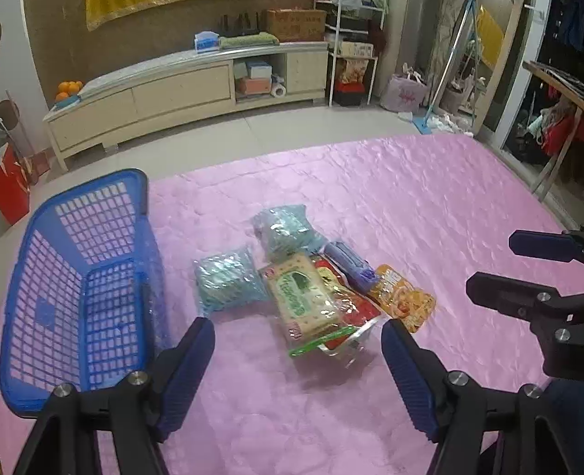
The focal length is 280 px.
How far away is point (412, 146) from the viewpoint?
1.800 ft

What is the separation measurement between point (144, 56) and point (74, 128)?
59.8cm

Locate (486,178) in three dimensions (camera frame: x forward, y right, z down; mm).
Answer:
(496, 420, -133)

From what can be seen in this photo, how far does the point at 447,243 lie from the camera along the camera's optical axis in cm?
37.6

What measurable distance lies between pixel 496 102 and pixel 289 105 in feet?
4.53

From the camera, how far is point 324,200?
428 millimetres

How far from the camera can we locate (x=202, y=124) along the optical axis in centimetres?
143.5

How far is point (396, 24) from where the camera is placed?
1.27m

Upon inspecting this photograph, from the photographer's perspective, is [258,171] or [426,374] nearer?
[426,374]

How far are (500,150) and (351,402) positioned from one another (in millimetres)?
1925

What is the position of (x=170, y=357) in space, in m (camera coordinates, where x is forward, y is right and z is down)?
(0.081, -0.041, 0.040)

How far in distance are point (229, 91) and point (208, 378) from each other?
1.47 meters

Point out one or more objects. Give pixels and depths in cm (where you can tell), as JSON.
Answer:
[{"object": "green-and-cream biscuit pack", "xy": [304, 301], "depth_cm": 27.6}, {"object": "mirror", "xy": [498, 30]}, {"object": "purple pack", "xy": [349, 266], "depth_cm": 32.0}, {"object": "cream TV cabinet", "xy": [182, 94], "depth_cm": 126.0}, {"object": "orange pouch", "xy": [407, 301], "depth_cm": 31.1}, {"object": "blue mesh basket", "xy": [77, 278]}]

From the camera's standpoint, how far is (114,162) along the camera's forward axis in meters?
1.23

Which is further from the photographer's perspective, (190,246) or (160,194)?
(160,194)

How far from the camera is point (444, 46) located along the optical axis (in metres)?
1.34

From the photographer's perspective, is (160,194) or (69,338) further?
(160,194)

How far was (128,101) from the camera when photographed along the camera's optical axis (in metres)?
1.15
